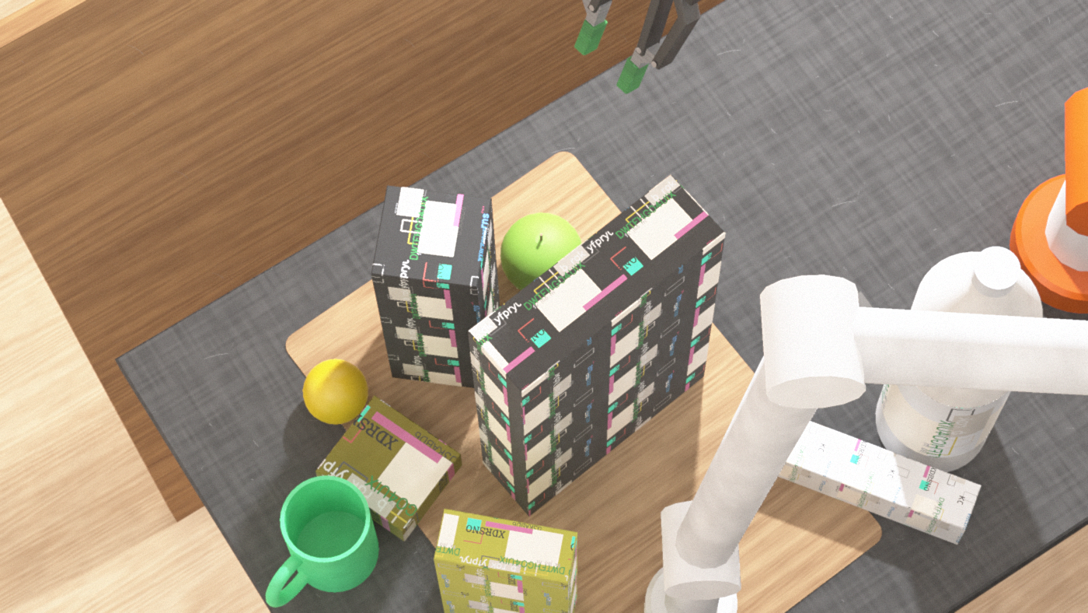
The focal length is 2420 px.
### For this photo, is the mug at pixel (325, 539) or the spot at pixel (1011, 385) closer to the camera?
the spot at pixel (1011, 385)

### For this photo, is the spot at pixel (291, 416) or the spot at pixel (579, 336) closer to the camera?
the spot at pixel (579, 336)

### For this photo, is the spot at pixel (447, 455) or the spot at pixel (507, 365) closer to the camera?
the spot at pixel (507, 365)

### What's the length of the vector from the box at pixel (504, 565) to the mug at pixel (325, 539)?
roughly 0.24 meters

